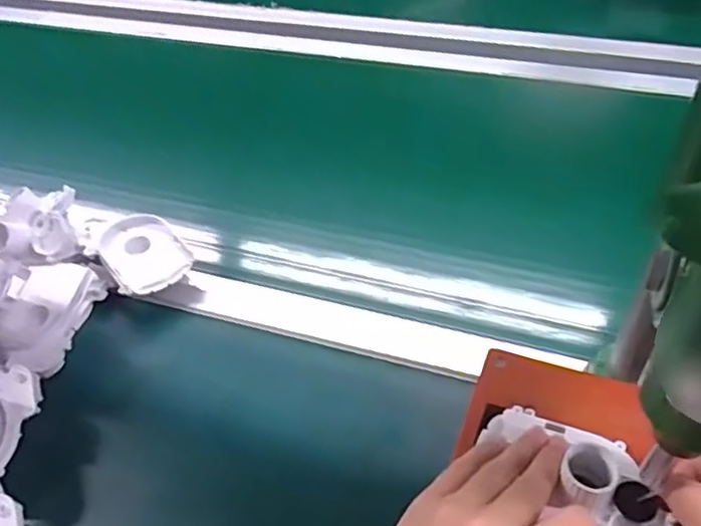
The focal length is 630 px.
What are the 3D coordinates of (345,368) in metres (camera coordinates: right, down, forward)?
(-0.004, 0.089, 0.525)

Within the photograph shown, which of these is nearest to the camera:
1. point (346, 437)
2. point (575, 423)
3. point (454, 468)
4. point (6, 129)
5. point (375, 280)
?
point (454, 468)

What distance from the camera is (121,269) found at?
0.523 m

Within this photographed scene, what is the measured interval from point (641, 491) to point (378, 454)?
202 mm

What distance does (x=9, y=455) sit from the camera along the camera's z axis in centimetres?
42.0

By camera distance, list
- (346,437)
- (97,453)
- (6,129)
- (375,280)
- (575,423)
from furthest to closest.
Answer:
(6,129), (375,280), (346,437), (97,453), (575,423)

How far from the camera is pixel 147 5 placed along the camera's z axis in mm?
988

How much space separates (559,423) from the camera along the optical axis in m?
0.357

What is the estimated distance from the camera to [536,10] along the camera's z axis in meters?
1.452

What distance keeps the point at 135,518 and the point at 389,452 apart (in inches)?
7.25

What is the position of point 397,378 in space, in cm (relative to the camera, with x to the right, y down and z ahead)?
(3.9, 9.7, 52.3)

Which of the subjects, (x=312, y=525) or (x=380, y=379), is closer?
(x=312, y=525)

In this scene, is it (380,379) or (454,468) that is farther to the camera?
(380,379)

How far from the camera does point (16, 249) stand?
516mm

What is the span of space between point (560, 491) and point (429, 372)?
214mm

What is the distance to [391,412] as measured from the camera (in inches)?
19.71

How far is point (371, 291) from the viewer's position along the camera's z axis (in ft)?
1.761

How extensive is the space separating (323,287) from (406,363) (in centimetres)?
9.6

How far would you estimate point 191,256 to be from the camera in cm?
53.5

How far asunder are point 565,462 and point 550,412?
0.045m

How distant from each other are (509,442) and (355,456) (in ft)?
0.544

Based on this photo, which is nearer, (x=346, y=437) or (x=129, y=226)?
(x=346, y=437)

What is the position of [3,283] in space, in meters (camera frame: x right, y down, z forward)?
(-0.245, 0.015, 0.443)
